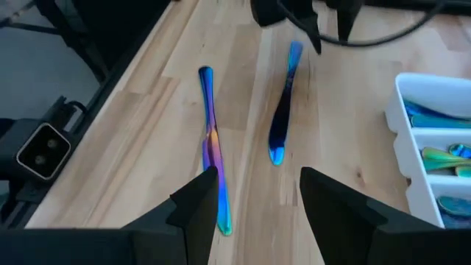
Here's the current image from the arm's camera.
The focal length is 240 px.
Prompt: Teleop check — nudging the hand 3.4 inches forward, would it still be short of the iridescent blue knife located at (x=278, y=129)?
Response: yes

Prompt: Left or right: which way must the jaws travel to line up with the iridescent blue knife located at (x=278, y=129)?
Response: right

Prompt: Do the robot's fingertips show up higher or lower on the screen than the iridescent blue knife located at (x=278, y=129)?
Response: lower

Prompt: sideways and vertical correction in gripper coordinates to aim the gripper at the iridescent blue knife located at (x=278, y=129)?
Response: right 1.6 inches / down 1.6 inches

